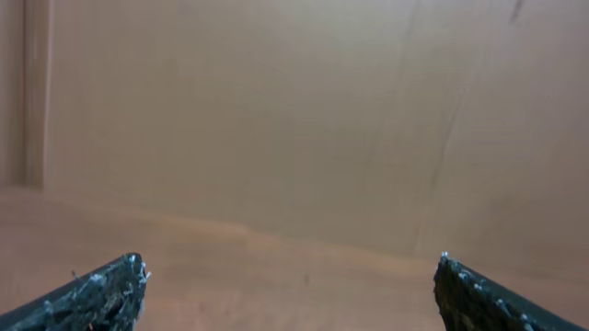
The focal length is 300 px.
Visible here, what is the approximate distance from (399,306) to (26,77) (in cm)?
82.1

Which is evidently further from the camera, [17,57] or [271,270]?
[17,57]

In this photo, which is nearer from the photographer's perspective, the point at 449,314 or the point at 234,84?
the point at 449,314

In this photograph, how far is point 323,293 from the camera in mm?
480

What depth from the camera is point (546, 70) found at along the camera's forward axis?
1.931ft

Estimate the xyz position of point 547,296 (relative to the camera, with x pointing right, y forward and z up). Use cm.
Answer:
(51.9, 61.1, -27.0)

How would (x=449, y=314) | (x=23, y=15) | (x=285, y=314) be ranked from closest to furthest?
(x=449, y=314)
(x=285, y=314)
(x=23, y=15)

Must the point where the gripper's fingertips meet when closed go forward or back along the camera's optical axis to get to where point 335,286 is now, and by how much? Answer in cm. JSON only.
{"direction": "forward", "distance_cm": 41.0}

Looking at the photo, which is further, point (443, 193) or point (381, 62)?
point (443, 193)

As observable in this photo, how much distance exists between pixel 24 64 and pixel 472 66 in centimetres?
88.3

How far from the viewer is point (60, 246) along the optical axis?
1.529 feet

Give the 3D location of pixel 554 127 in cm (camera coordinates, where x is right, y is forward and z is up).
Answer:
(53.6, 61.3, 8.0)

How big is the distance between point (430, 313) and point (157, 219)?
53.2 cm

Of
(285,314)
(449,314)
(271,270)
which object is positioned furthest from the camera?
(271,270)

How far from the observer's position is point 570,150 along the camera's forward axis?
24.55 inches

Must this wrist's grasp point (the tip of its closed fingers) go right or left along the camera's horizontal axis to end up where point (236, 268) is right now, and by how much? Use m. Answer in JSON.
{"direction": "left", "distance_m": 0.097}

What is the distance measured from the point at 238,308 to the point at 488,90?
0.61m

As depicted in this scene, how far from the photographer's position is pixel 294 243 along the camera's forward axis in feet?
2.05

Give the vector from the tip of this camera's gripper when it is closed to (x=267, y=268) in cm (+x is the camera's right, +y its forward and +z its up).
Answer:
(-4.8, 42.5, -14.4)

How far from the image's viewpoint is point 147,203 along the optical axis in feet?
2.10

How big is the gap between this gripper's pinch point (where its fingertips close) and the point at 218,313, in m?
0.36

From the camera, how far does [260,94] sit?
0.60 m

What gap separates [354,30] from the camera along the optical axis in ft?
1.88

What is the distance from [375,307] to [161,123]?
52.5 centimetres

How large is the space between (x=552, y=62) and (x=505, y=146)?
0.18 meters

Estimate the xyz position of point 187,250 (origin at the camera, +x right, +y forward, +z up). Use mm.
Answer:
(-190, 524, -149)

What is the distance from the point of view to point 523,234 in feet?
2.18
